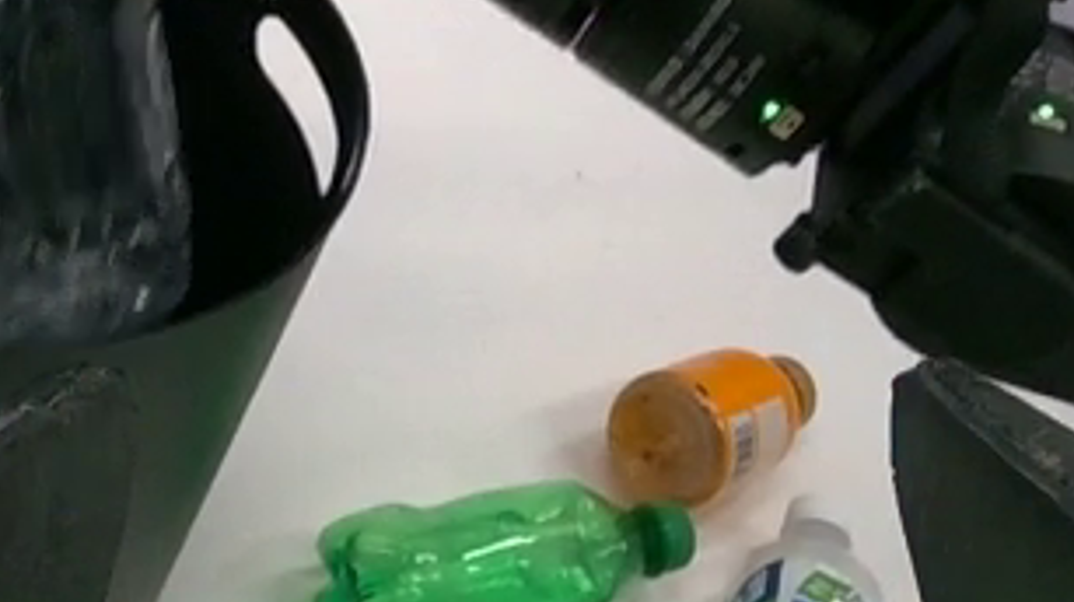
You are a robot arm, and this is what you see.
Prompt: Which way, right or left in the image, would the orange bottle at (x=704, y=421) be shoved if the green bottle at (x=488, y=575) were pushed straight into it?
[a] left [b] right
Response: [b]

Prompt: After rotating the image 360 degrees, does the orange bottle at (x=704, y=421) appear to the left of the green bottle at (x=488, y=575)?
[a] yes [b] no
Response: [b]

